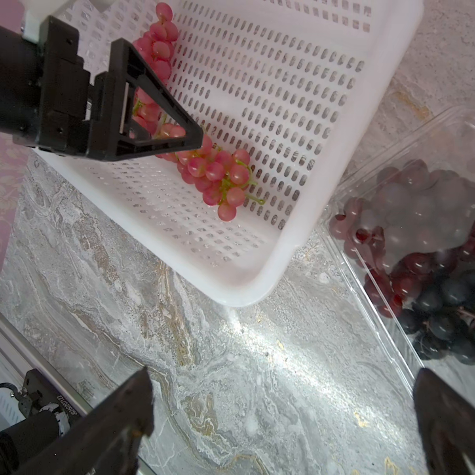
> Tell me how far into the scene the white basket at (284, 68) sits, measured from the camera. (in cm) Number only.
27.9
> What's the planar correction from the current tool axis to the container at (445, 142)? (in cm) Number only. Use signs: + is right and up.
(+14.2, +5.0)
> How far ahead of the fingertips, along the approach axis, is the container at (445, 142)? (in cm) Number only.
17.6
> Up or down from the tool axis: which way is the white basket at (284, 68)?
up
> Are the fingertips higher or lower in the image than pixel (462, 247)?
lower
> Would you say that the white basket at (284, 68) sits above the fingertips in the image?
yes
